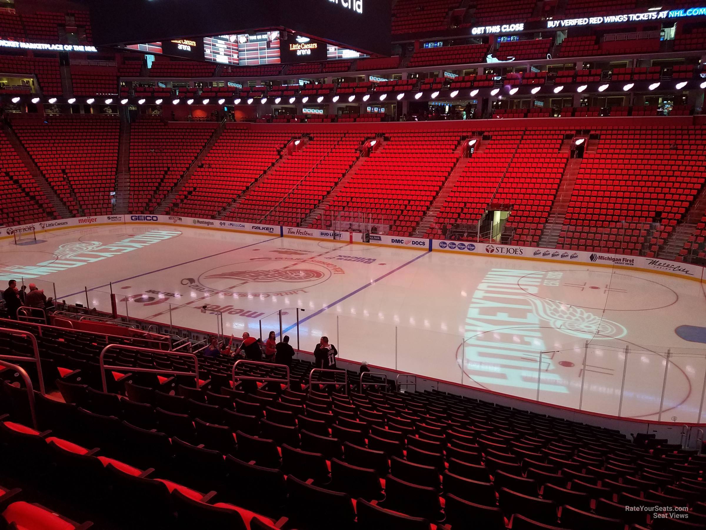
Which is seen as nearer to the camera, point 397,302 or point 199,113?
point 397,302

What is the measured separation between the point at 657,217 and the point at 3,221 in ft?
116

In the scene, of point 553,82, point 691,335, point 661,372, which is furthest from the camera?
point 553,82

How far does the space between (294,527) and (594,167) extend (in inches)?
1075

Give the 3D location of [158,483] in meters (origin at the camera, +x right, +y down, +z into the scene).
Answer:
(-1.14, 1.28, 2.73)

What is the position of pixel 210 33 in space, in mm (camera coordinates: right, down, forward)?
(-2318, -3760, 7570)

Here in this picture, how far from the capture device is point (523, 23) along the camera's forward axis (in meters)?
33.5

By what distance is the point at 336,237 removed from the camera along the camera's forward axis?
27.5 meters

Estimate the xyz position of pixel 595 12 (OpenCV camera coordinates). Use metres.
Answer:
(16.15, -16.78, 31.06)

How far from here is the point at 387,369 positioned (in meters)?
10.8

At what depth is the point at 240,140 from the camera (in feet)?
130

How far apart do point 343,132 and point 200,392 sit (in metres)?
33.6

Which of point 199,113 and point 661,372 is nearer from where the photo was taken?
point 661,372

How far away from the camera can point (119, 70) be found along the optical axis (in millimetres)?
42375

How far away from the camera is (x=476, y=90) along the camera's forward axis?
31297 millimetres

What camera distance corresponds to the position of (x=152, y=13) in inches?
311

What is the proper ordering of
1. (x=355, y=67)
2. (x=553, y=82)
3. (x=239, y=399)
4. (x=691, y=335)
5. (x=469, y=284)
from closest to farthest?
1. (x=239, y=399)
2. (x=691, y=335)
3. (x=469, y=284)
4. (x=553, y=82)
5. (x=355, y=67)

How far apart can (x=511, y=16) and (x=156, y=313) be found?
112 ft

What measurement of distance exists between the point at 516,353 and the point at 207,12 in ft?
32.9

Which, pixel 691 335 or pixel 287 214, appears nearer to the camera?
pixel 691 335

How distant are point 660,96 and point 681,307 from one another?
21743mm

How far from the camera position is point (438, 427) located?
6.29 metres

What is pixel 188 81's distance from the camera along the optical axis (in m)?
43.8
